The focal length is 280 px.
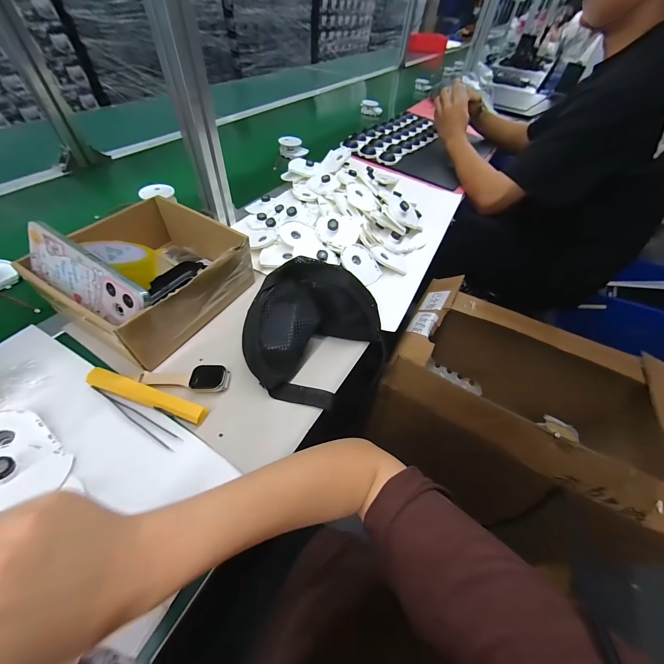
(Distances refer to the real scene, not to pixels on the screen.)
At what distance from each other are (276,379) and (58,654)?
0.242 meters

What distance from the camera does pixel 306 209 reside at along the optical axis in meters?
0.547

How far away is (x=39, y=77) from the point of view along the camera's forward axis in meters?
0.561

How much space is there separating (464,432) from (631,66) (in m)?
0.752

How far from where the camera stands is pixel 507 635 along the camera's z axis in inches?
5.57

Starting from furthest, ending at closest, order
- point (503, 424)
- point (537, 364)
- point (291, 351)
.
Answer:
1. point (537, 364)
2. point (503, 424)
3. point (291, 351)

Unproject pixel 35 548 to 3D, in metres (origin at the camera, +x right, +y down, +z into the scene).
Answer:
(-0.125, 0.092, 0.119)

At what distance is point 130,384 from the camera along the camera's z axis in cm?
32.5

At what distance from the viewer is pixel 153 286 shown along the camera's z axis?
393 millimetres

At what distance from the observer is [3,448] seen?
10.80 inches

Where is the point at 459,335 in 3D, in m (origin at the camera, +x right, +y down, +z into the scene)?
(0.469, 0.013, 1.044)

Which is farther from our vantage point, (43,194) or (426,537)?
(43,194)

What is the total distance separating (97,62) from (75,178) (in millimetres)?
2053

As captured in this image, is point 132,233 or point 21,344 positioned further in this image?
point 132,233

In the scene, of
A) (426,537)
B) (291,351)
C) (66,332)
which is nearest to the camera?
(426,537)

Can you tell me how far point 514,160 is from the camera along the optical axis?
0.755 m

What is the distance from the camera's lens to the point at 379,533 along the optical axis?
0.216 metres

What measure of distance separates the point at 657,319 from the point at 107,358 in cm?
186.6

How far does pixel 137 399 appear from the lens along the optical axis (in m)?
0.321

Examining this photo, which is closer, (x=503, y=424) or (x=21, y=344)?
(x=21, y=344)

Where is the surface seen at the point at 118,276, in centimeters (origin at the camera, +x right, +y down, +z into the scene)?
(-22.9, -5.9, 30.4)

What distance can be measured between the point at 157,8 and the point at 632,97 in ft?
2.691

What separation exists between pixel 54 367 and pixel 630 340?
1925 millimetres
